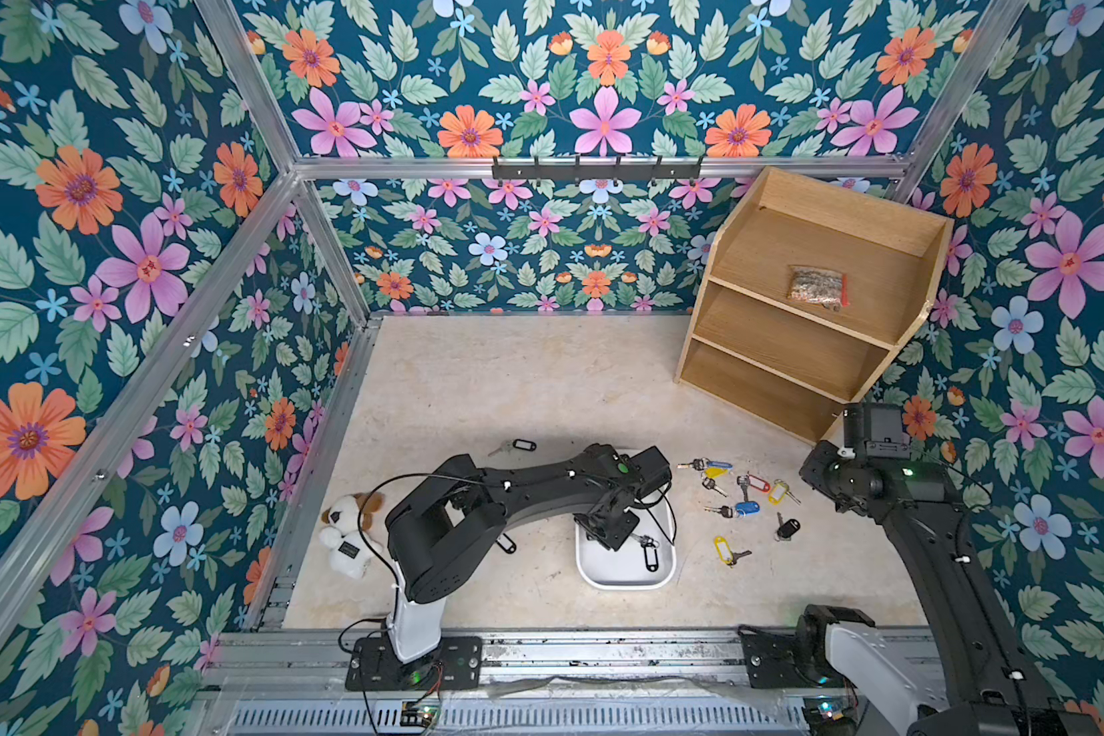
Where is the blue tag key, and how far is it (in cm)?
(751, 507), 91.2 cm
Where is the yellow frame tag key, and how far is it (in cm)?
(729, 557), 85.1 cm
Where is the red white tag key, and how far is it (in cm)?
(746, 481), 94.4 cm
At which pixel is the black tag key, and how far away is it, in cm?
(522, 445), 99.4 cm
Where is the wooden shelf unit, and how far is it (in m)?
(811, 284), 0.799 m
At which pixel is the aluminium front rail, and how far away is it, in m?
(225, 665), 0.766 m
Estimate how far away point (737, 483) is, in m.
0.941
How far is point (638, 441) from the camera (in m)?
1.005
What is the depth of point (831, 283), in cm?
79.5
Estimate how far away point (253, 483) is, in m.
0.878
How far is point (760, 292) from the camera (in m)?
0.820
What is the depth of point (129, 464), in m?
0.638
